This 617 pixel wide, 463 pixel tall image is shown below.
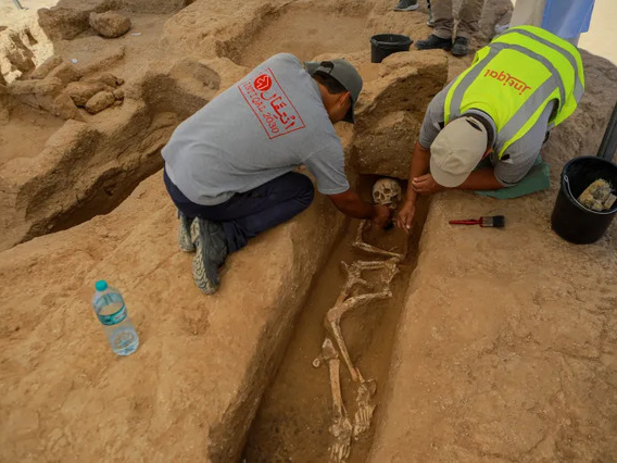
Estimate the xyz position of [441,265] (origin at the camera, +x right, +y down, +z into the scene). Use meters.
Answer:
(0.78, 0.20, 2.55)

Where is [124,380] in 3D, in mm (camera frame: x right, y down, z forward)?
(-880, 713, 2039)

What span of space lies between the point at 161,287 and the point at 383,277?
144 cm

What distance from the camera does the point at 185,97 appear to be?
4470mm

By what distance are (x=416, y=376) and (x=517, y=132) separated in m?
1.45

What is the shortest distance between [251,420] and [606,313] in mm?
1934

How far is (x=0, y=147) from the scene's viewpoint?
4200mm

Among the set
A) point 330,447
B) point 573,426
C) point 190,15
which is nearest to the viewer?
point 573,426

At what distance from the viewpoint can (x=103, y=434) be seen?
6.16 feet

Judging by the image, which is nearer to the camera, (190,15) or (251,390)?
(251,390)

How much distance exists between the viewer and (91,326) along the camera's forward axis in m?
2.27

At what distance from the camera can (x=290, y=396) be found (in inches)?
100

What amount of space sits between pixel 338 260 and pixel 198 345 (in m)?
1.33

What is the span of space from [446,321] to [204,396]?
50.3 inches

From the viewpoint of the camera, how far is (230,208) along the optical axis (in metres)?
2.57

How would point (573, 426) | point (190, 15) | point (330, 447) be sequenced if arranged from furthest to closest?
point (190, 15), point (330, 447), point (573, 426)

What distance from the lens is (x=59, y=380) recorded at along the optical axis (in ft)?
6.66

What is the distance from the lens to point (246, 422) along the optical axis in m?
2.25

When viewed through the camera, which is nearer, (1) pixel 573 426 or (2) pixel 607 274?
(1) pixel 573 426

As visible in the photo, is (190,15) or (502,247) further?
(190,15)

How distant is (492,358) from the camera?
211cm

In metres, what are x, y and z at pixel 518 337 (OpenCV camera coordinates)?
(1.05, 0.53, 2.18)

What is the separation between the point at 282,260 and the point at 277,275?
110mm
